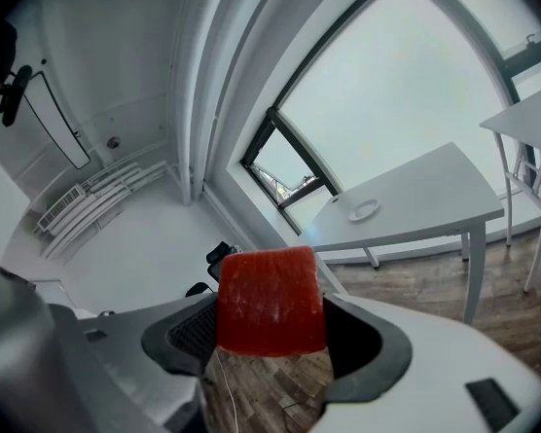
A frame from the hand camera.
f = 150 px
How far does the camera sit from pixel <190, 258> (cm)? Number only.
224.3
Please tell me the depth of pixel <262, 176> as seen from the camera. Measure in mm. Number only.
2058
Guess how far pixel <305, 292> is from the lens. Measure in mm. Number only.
86
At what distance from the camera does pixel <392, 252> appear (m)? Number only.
1.008
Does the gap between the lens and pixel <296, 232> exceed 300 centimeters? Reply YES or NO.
NO
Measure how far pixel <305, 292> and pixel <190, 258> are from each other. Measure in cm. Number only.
263.9
